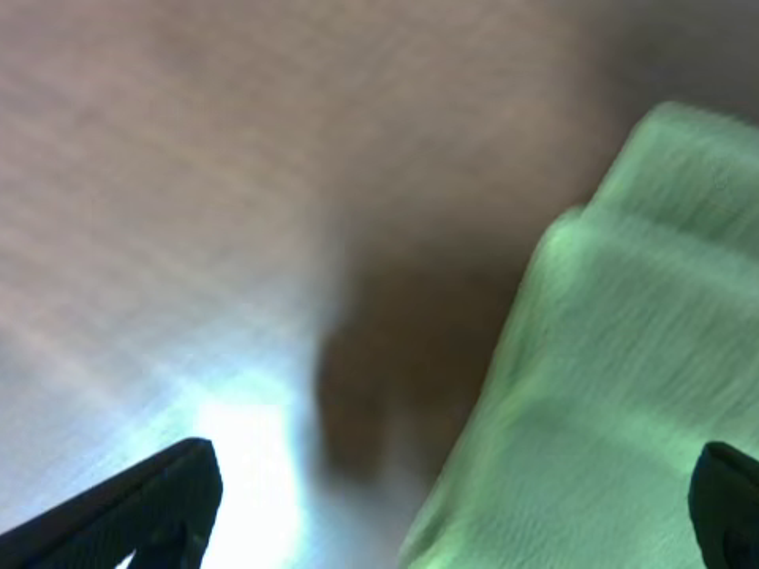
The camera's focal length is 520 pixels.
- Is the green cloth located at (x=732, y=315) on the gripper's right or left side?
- Hmm, right.
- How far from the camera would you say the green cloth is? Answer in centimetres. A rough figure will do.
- Depth: 14 cm.
